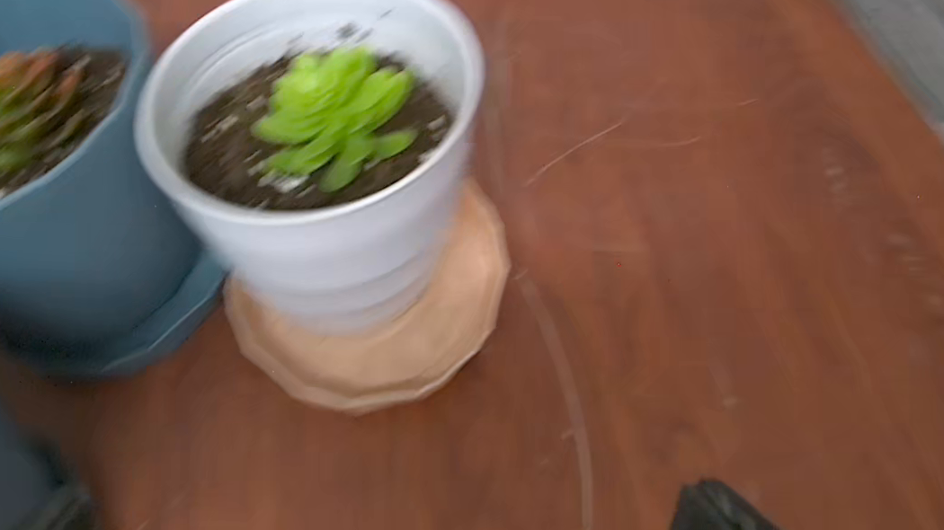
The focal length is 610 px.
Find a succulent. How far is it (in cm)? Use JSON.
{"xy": [339, 98], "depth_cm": 23.6}
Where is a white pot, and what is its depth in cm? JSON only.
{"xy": [339, 266], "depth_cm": 22.0}
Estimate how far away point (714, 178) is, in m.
0.34
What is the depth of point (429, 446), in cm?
26.7
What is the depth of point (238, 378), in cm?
29.0
